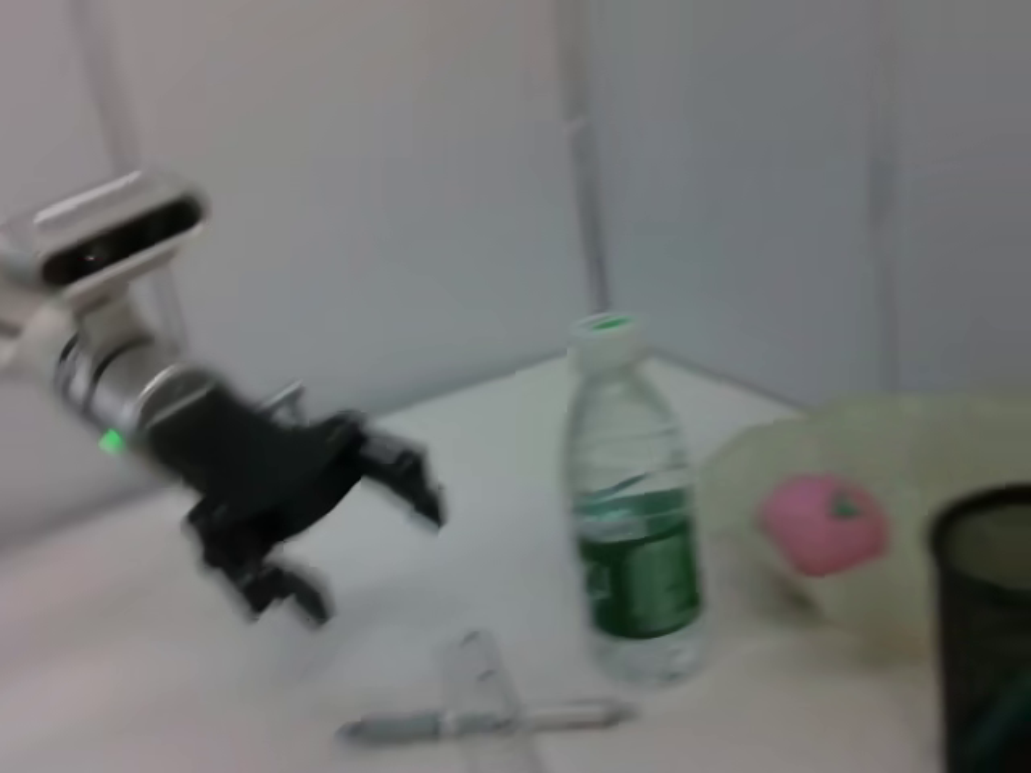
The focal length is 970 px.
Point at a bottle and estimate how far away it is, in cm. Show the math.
Location: (629, 471)
Edges: (614, 315), (646, 684)
Apparent size = sqrt((646 - 614)^2 + (684 - 315)^2) = 370 px
Actual size: about 18.2 cm
Depth = focal length * actual size / apparent size = 970 * 18.2 / 370 = 47.7 cm
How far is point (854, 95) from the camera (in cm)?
62.2
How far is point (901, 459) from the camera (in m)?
0.59
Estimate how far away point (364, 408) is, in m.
0.96
